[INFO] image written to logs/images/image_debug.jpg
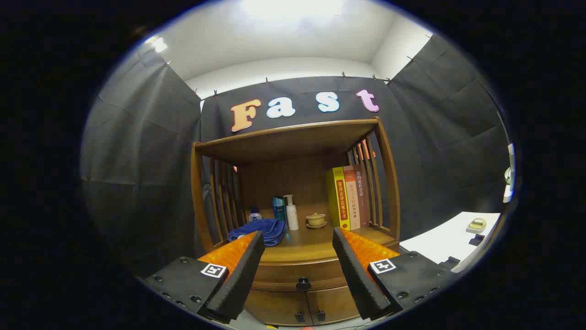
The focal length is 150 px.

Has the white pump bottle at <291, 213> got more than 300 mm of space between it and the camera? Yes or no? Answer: yes
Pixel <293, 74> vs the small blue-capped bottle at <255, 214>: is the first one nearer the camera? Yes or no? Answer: no
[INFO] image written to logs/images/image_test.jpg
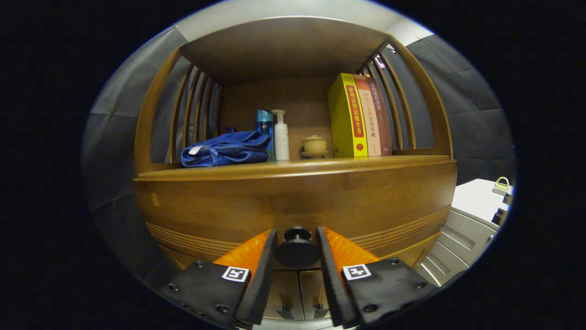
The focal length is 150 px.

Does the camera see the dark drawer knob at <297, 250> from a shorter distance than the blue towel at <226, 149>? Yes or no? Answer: yes
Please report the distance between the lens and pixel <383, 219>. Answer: about 150 mm
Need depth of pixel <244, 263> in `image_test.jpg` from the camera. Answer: about 80 mm
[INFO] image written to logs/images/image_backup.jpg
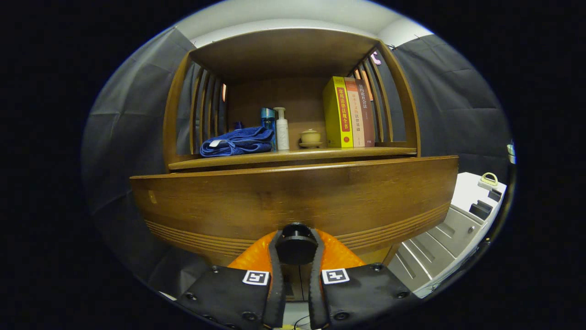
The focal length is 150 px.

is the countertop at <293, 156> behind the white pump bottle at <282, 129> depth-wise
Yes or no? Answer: no
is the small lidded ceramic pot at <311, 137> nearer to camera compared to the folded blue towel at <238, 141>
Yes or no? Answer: no
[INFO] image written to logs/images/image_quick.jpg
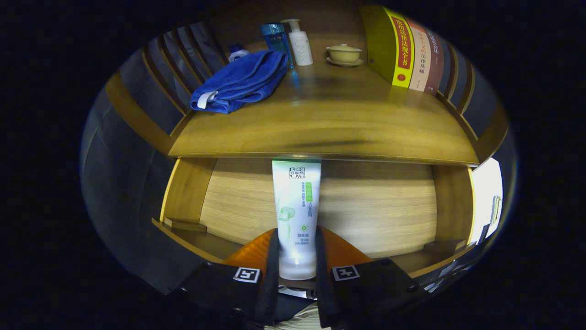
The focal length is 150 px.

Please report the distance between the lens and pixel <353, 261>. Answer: about 72 mm
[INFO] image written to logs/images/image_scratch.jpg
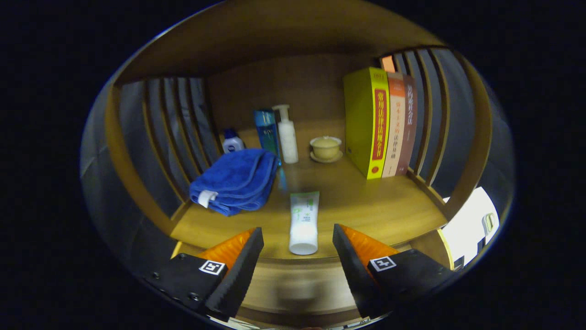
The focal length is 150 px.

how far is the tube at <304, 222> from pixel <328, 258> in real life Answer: about 71 mm
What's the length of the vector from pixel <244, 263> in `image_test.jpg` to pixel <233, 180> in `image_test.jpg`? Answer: about 92 mm
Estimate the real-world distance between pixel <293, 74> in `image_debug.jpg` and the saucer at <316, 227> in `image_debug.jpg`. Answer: about 1632 mm
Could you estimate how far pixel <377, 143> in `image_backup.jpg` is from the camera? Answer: about 414 mm
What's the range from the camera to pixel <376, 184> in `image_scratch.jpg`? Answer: about 299 mm
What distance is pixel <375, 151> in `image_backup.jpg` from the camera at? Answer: about 247 mm
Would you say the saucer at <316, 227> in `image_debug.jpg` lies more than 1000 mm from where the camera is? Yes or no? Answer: no
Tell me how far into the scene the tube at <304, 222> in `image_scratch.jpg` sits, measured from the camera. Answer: about 190 mm
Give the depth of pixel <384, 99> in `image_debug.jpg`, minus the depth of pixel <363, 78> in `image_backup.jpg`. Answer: 705 mm
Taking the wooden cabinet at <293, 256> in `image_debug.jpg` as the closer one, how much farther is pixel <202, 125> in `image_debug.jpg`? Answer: about 751 mm
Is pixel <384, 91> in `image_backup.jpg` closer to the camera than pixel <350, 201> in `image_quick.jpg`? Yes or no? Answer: no
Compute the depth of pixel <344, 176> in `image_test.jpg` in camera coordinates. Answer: about 142 mm
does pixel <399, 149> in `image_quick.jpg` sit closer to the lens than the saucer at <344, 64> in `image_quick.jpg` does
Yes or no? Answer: yes
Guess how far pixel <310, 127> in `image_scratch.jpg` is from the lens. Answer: about 422 mm
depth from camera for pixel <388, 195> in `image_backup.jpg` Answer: about 145 mm
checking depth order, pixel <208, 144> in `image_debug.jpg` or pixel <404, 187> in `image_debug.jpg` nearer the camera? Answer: pixel <208, 144> in `image_debug.jpg`
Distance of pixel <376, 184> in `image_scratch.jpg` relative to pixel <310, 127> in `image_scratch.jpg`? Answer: about 259 mm
